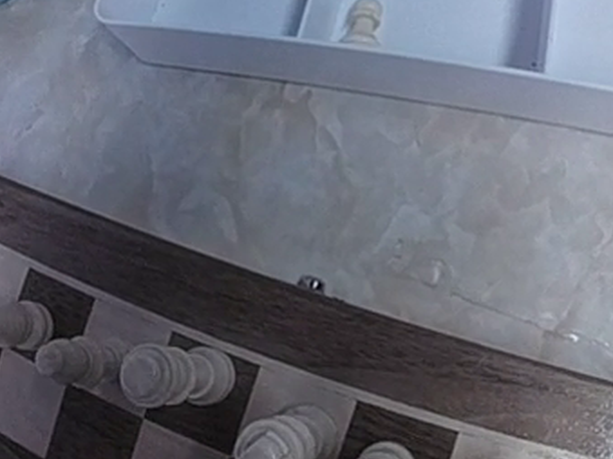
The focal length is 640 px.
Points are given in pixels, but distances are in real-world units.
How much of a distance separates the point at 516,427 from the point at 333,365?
0.056m

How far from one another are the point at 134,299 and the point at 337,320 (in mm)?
67

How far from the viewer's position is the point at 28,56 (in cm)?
26.7

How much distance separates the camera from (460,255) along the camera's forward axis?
208 mm

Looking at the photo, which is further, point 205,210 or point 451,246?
point 205,210

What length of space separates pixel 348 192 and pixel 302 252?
0.085 feet

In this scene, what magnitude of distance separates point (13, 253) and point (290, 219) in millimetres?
102

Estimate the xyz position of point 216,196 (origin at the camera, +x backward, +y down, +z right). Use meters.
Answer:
(-0.232, -0.012, -0.033)

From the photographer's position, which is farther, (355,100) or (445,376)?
(355,100)

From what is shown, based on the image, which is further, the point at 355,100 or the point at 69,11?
the point at 69,11

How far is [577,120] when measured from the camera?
20.0 cm

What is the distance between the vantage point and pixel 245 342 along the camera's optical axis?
192mm

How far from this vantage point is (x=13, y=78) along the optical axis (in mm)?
266

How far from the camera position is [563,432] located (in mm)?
166

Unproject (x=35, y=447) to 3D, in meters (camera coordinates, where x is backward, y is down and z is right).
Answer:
(-0.199, 0.075, -0.094)

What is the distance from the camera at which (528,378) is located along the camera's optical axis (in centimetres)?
17.2

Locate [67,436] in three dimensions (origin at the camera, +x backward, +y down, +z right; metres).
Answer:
(-0.197, 0.069, -0.080)

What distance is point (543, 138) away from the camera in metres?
0.210

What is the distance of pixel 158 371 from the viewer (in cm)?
14.7

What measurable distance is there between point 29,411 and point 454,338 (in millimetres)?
144

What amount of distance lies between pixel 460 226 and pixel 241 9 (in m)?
0.122

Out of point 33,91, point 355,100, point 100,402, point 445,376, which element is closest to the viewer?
point 445,376

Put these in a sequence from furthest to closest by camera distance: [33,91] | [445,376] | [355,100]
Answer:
1. [33,91]
2. [355,100]
3. [445,376]
